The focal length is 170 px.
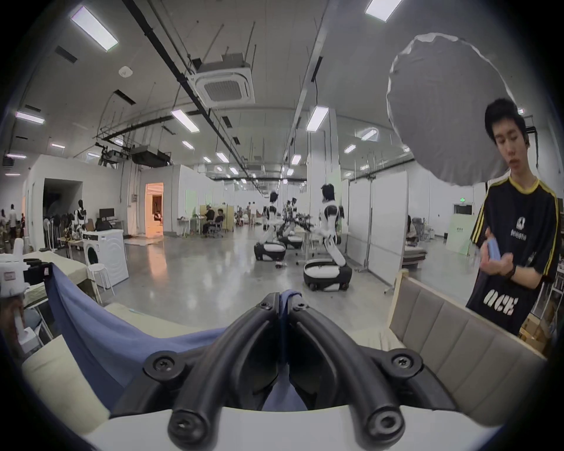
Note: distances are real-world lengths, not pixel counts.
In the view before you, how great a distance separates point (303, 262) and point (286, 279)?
3.068ft

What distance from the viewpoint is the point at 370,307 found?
5.729ft

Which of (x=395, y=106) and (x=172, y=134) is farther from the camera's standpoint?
(x=172, y=134)

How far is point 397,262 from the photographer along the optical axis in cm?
206.9

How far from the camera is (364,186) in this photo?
3.131 metres

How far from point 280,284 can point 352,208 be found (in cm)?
243.8

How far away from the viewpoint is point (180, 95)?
11.282 ft

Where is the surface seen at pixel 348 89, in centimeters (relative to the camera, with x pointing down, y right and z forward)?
(-434.4, 211.0, 385.7)

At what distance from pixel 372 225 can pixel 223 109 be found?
6575 millimetres

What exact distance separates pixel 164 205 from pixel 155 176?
1.423 meters

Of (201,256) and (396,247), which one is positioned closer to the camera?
(396,247)

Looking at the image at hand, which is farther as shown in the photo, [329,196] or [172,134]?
[172,134]

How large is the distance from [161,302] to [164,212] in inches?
231.75

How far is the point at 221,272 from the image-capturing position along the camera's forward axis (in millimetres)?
2938

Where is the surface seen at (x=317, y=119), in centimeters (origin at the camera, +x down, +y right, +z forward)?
(-260.3, 86.3, 349.5)

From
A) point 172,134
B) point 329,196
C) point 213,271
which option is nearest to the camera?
point 329,196

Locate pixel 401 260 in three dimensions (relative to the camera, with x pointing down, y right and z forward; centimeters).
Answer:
(51.3, 176.0, 201.4)

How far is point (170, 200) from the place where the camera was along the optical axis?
604.1cm

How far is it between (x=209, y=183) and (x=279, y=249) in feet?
19.274

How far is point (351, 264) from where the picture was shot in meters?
3.343

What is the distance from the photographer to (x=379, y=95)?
3747mm

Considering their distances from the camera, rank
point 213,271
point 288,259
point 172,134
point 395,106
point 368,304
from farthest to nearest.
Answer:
1. point 172,134
2. point 288,259
3. point 213,271
4. point 368,304
5. point 395,106

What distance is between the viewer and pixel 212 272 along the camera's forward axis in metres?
2.932
